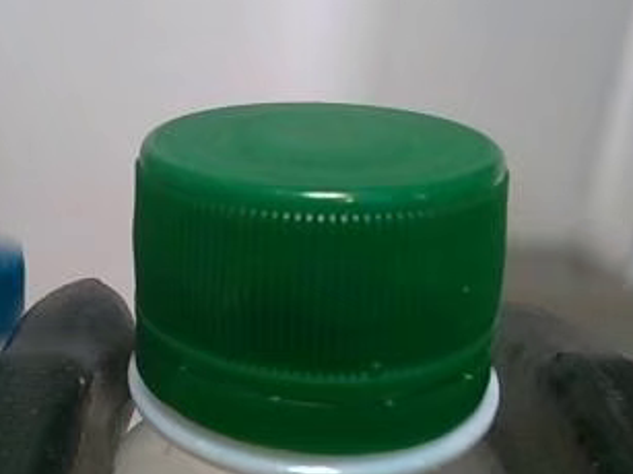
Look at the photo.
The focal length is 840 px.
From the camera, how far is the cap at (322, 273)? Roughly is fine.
Maybe 0.06 m.
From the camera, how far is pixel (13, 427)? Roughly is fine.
Maybe 0.06 m.
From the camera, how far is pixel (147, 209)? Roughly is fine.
Maybe 0.07 m.
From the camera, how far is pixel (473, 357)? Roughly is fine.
Maybe 0.07 m.
